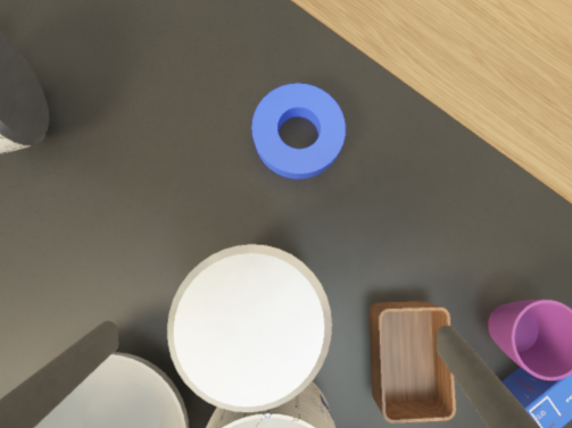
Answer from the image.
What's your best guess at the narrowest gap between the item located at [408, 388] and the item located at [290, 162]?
107 mm
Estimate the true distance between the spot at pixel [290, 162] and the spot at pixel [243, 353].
143 mm
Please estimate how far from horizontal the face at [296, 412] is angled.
90 degrees
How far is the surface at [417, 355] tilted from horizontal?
0 degrees
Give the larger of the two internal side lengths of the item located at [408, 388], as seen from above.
69 mm
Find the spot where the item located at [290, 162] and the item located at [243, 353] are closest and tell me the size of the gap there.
55 mm
